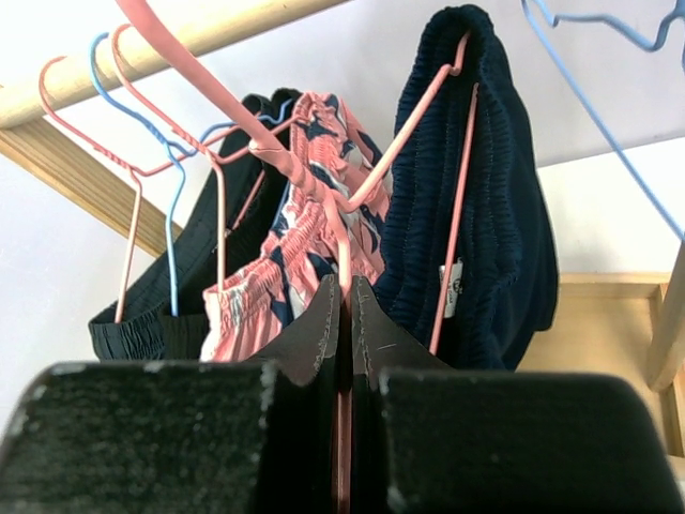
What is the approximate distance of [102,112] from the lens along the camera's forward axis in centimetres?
72.8

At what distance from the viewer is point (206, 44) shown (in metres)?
0.235

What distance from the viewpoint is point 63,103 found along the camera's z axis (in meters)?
0.292

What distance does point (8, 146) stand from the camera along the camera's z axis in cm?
34.2

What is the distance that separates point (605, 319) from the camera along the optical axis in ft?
1.856

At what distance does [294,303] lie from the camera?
0.320m

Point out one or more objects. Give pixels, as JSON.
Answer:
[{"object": "pink hanger", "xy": [198, 75]}]

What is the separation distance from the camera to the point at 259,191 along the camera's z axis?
1.388 ft

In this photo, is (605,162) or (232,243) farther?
(605,162)

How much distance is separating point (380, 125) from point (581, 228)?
371 millimetres

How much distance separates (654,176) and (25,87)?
32.40 inches

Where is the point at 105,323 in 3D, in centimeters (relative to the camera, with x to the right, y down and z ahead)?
(-19.5, 5.2, 32.7)

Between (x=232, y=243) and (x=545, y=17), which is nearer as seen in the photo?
(x=232, y=243)

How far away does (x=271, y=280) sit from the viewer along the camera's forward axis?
308 mm

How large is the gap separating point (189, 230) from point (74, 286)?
611 millimetres

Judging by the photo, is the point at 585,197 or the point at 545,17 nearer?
the point at 545,17

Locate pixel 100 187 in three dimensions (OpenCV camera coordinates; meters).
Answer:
(-0.253, -0.073, 0.416)

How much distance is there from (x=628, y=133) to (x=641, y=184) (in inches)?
3.34
